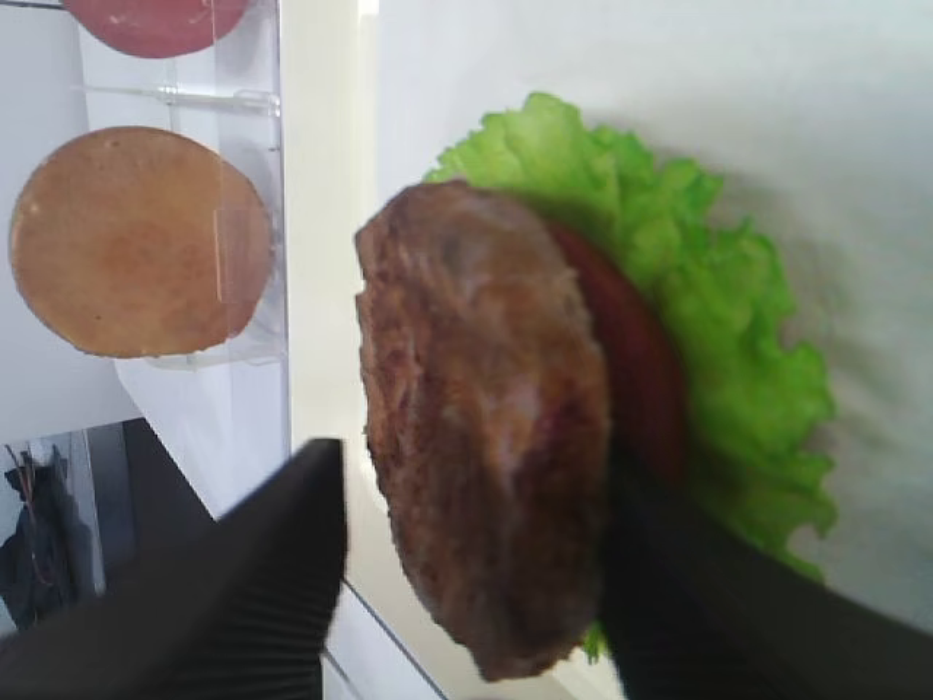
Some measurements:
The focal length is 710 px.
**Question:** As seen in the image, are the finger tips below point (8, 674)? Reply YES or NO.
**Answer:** NO

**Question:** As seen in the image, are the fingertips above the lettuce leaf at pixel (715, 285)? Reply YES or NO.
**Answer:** NO

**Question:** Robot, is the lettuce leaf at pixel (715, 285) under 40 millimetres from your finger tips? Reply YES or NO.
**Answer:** NO

